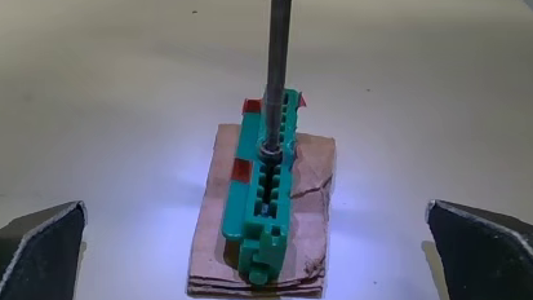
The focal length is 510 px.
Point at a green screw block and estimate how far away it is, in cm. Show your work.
Pixel: (257, 210)
Endpoints: (230, 182), (291, 189)
Size in the image = √((291 − 230)² + (189 − 182)²) = 61 px
Real size ≈ 1.1 cm
Distance = focal length × real size / size in the image = 510 × 1.1 / 61 = 9.2 cm
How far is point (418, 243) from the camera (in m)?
0.108
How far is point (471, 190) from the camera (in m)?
0.119
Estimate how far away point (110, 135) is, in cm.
13.2
